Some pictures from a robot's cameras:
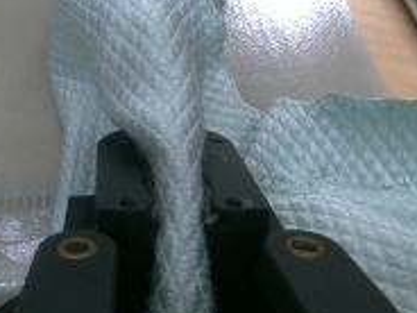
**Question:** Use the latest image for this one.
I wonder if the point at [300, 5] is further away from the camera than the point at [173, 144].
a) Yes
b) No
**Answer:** a)

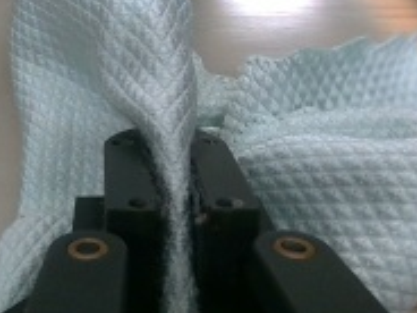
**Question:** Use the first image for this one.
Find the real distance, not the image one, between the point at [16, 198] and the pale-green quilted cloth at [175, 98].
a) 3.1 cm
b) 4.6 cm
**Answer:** b)

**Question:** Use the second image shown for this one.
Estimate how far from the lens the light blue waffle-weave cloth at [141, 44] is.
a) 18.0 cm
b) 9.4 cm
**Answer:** b)

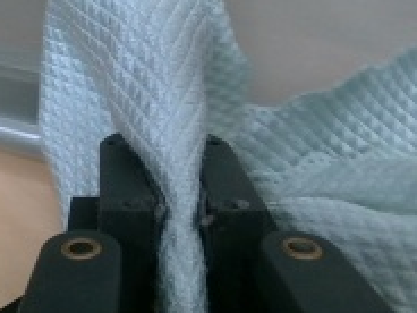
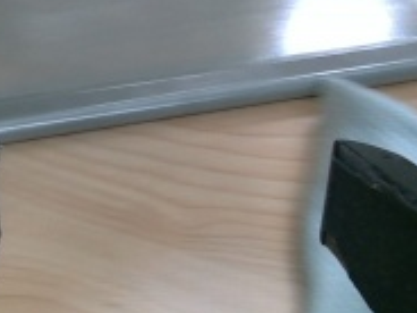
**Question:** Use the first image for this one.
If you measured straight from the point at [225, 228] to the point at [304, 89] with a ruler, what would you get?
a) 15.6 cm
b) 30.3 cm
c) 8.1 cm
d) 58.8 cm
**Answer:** c)

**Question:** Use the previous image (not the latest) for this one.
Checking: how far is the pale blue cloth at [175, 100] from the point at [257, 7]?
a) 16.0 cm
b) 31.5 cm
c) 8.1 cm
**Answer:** c)

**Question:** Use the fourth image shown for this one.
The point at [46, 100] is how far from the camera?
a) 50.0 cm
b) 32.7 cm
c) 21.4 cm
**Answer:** c)

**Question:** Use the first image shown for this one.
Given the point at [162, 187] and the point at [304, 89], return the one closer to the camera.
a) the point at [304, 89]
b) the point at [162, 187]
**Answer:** b)

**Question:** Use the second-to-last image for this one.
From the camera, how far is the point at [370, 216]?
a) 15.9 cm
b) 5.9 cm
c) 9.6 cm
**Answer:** c)

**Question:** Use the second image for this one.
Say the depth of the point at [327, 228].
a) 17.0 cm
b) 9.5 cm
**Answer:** b)

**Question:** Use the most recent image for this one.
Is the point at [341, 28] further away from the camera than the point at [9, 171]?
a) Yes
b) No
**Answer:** a)

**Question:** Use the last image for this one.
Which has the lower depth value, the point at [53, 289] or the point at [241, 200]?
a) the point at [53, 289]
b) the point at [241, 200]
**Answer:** a)

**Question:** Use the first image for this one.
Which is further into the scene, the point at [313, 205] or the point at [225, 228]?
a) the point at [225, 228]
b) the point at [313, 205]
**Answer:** b)

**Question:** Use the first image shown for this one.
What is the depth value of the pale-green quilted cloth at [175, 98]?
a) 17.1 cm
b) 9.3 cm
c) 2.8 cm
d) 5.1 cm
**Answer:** b)

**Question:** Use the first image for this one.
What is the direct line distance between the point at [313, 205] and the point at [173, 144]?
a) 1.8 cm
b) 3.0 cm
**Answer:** b)

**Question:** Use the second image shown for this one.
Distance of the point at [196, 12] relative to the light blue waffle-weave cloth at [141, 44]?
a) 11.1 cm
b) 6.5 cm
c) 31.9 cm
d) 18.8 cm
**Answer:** b)

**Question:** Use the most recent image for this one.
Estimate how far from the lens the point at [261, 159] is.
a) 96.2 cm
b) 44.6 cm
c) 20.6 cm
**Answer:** c)

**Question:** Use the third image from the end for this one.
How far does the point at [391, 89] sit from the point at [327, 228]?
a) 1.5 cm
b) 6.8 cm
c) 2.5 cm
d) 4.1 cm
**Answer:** d)

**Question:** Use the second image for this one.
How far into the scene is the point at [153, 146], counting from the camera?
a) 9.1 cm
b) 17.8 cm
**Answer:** a)

